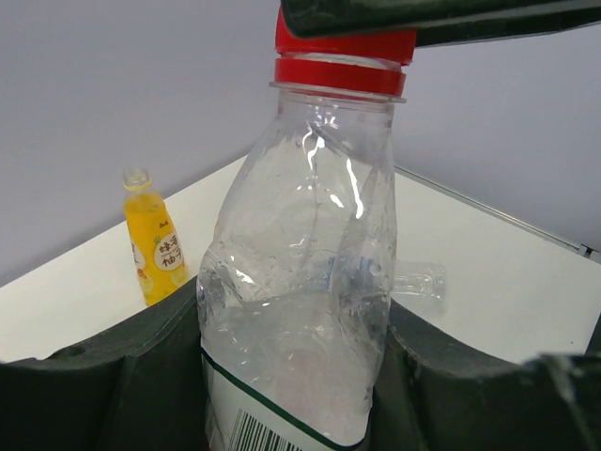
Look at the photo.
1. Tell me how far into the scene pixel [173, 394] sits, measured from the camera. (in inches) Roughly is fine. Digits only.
3
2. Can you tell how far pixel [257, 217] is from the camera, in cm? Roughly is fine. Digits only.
9
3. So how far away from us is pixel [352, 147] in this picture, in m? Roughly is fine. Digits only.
0.09
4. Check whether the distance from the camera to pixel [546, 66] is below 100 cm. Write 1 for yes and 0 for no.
1
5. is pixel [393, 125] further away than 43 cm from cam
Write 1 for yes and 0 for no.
1
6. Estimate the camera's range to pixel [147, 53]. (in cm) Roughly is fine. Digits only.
63
